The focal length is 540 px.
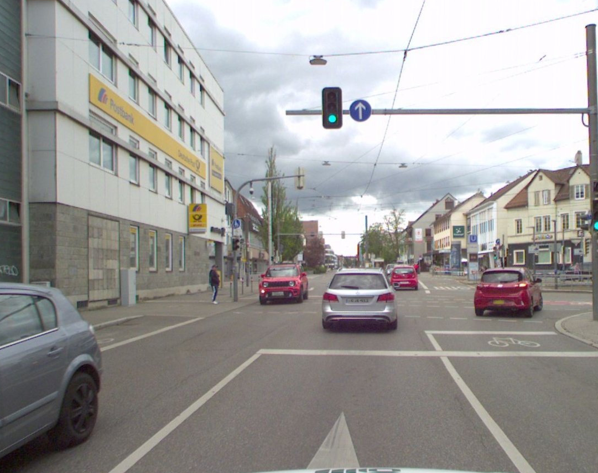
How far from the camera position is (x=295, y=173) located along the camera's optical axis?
25.0 metres

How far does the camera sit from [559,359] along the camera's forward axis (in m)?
8.46

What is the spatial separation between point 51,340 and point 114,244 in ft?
59.4

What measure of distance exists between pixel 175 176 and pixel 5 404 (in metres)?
26.4

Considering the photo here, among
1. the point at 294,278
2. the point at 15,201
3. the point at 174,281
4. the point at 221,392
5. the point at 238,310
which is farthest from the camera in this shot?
the point at 174,281

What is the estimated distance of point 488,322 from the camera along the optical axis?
14100 millimetres

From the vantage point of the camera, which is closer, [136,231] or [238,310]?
[238,310]

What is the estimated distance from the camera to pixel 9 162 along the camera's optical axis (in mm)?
17172

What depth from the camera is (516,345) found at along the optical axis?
32.8ft

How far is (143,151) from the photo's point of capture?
82.9 ft

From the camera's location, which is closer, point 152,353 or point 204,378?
point 204,378

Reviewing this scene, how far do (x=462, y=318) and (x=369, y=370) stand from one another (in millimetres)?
8144

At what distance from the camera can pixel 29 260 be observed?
1762 centimetres

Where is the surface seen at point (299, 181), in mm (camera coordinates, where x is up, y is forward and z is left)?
(2433, 24683, -125)

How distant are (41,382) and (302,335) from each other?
7.99 metres

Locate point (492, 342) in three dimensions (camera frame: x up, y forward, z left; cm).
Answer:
(-211, 1038, -392)

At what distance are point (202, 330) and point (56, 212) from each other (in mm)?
7380

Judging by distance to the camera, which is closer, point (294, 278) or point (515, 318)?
point (515, 318)

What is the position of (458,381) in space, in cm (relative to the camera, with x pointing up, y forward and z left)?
(-193, 695, -217)

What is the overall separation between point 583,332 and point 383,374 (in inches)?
249

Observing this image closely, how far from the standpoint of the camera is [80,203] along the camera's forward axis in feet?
63.1

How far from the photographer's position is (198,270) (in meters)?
34.0

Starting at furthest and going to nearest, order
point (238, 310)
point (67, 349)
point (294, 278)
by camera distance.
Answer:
point (294, 278), point (238, 310), point (67, 349)
